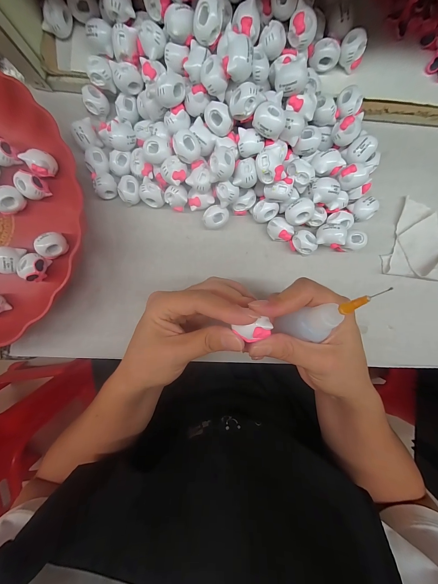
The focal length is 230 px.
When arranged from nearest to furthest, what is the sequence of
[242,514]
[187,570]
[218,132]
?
[187,570], [242,514], [218,132]

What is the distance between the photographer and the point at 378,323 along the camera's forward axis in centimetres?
24.4

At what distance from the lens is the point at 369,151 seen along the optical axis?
0.668ft

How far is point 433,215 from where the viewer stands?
234 mm

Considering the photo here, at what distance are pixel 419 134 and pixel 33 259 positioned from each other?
400 mm

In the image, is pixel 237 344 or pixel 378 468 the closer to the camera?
pixel 237 344

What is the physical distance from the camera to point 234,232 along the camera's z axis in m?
0.238

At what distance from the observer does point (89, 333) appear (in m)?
0.248

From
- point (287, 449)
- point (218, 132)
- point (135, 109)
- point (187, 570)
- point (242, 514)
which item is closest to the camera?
point (187, 570)

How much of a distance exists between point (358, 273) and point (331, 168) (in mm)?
109

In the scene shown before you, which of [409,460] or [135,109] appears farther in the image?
[409,460]

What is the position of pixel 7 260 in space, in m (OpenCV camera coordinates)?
(-0.191, -0.028, 0.211)

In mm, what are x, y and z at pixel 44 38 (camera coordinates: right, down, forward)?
(-153, -222, 205)

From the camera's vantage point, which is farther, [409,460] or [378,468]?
[409,460]

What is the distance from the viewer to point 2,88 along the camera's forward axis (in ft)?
0.625

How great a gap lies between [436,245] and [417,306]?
0.207ft

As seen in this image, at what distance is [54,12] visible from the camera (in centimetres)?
19.4

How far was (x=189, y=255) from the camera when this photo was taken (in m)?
0.239

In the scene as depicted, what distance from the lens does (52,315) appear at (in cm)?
23.4

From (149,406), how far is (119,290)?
0.119 m

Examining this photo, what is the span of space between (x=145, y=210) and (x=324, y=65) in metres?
0.210

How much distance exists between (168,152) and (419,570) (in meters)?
0.357

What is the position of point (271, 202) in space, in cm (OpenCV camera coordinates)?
(4.9, -8.4, 21.8)
